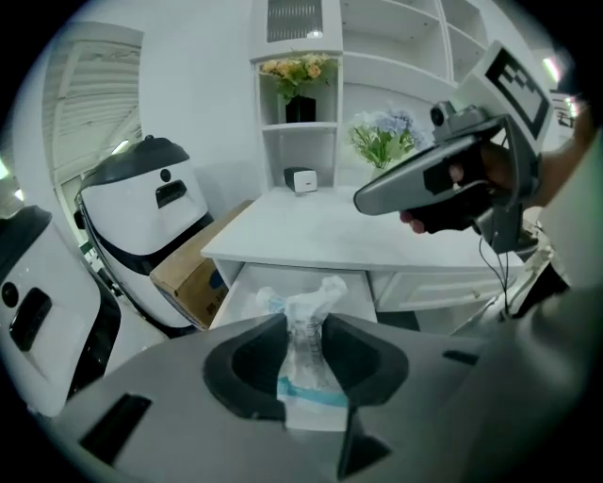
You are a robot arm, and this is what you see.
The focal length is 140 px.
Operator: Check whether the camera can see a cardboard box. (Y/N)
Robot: Y
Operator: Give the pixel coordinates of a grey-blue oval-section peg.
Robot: This photo doesn't show any grey-blue oval-section peg.
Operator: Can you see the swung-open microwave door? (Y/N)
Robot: N
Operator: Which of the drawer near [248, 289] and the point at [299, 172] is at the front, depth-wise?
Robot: the drawer near [248, 289]
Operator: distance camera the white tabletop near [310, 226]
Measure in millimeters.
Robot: around 331 mm
